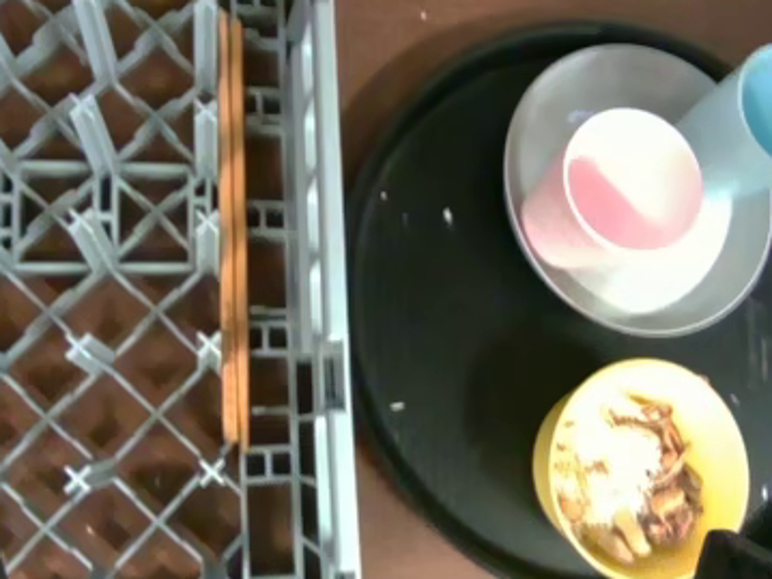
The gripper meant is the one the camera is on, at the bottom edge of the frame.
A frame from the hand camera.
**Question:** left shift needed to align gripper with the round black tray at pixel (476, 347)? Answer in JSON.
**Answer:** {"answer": false}

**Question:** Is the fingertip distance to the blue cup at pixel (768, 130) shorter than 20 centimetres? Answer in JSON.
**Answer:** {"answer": false}

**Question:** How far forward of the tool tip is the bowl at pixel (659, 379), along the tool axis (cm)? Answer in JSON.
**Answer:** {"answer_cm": 27.6}

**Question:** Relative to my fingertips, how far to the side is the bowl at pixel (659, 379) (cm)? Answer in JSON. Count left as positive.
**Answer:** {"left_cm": -17.4}

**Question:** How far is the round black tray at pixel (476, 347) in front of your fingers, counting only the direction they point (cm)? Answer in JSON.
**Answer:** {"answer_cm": 29.8}

